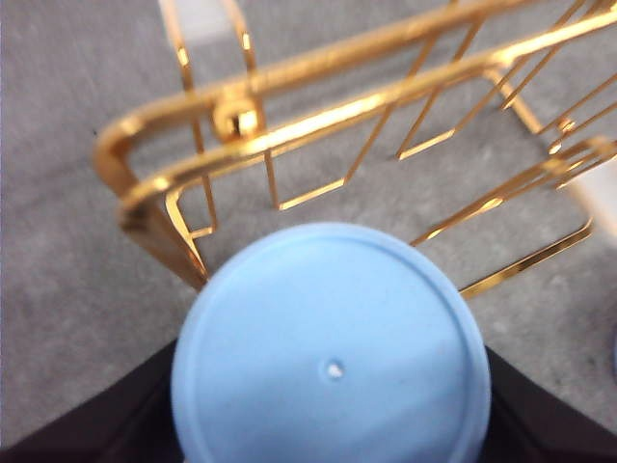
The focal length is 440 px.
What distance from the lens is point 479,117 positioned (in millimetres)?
288

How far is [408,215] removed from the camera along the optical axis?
0.262 m

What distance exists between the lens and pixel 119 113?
26.0cm

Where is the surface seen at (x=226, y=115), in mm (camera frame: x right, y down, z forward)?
(-24, -30, 112)

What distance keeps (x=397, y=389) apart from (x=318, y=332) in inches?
0.66

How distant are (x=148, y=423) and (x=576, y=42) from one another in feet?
1.192

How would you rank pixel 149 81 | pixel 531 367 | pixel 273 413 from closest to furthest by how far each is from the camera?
pixel 273 413, pixel 531 367, pixel 149 81

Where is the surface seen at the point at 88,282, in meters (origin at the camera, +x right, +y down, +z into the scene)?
(-0.122, 0.027, 0.231)

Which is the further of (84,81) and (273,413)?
(84,81)

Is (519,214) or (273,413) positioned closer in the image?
(273,413)

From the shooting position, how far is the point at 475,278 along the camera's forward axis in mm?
256

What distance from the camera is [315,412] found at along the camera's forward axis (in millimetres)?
74

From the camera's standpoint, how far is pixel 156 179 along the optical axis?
0.118m

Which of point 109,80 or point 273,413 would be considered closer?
point 273,413

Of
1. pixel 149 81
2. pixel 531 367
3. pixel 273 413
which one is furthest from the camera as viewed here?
pixel 149 81

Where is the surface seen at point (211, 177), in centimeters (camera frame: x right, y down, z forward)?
(-6.3, -3.1, 25.3)

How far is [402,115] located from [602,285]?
0.522 feet

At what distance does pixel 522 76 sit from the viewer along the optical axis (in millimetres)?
302

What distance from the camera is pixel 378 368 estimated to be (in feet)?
0.254

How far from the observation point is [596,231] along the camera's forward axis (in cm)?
27.4

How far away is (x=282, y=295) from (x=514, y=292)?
0.700 feet

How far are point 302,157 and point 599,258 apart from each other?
19.1cm

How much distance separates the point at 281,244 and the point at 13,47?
0.277m
